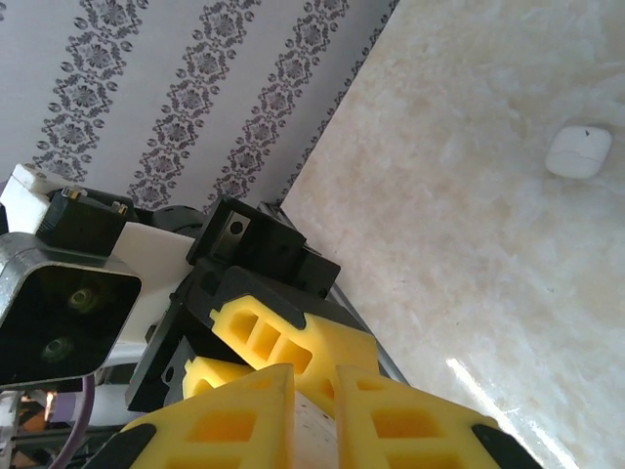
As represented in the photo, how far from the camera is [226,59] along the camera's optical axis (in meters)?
0.591

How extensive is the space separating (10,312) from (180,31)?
55.0 cm

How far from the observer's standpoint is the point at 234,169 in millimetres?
703

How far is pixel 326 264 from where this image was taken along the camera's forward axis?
0.190 metres

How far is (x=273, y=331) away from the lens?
130mm

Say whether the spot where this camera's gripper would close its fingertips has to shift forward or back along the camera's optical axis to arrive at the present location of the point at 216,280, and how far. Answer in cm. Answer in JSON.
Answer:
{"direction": "forward", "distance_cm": 5.2}

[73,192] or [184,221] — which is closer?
[73,192]

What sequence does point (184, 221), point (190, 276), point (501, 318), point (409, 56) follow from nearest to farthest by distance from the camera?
point (190, 276) → point (184, 221) → point (501, 318) → point (409, 56)

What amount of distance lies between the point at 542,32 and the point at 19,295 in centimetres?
49.7

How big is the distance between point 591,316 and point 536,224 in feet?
0.307

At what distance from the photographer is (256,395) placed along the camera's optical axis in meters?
0.074

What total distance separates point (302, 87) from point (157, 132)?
255mm

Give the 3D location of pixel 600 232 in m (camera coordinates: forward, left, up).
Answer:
(0.324, -0.245, 0.006)

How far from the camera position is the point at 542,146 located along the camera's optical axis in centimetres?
37.6

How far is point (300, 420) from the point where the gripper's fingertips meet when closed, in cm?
1.1

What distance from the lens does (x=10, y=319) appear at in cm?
10.7

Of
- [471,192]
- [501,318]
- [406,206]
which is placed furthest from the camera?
[406,206]

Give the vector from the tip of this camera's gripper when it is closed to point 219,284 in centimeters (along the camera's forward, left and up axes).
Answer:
(5.0, 3.5, 1.8)

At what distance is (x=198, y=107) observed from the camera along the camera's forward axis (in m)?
0.615

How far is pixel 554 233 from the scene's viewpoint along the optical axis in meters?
0.351

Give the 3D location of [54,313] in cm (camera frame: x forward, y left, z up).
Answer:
(11.6, 7.9, -2.3)

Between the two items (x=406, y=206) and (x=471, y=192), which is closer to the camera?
(x=471, y=192)

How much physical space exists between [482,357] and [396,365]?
4.20 inches

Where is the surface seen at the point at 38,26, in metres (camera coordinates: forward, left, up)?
(0.475, 0.343, 0.265)

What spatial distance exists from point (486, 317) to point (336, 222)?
26.7 centimetres

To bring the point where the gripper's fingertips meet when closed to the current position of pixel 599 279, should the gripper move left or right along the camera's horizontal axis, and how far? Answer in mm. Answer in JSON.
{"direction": "right", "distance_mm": 239}

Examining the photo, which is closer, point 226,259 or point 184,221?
point 226,259
